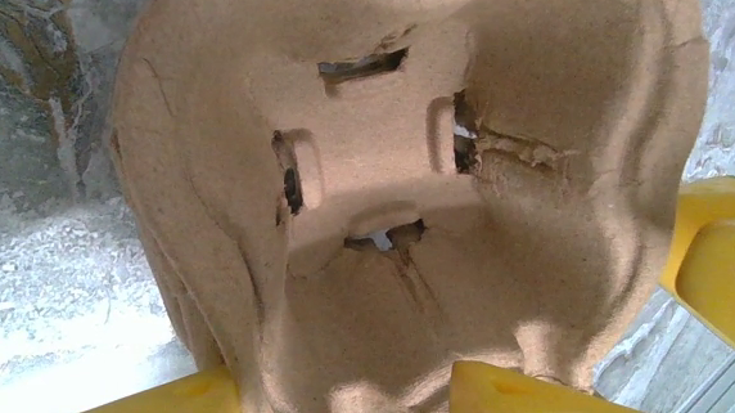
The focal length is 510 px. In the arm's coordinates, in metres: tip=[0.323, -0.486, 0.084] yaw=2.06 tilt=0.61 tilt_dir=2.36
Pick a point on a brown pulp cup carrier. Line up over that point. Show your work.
Brown pulp cup carrier: pixel (463, 73)
Where the gripper would land: (310, 352)
Error right in the picture ≈ 0.056 m
Error up in the picture ≈ 0.054 m
Picture right, in the arm's axes = (cos(yaw), sin(yaw)) = (cos(2.06), sin(2.06)) = (-0.470, 0.883)
Picture up, in the arm's axes = (-sin(yaw), cos(yaw)) = (-0.883, -0.470)
Move = error right · picture right + error up · picture up = 0.056 · (-0.470, 0.883) + 0.054 · (-0.883, -0.470) = (-0.074, 0.024) m
Goal = tip + move = (0.323, -0.486) + (-0.074, 0.024) = (0.249, -0.462) m
Length of the move = √((-0.074)² + 0.024²) = 0.078 m
Already lined up (within 0.02 m)? 0.078 ≥ 0.02, so no
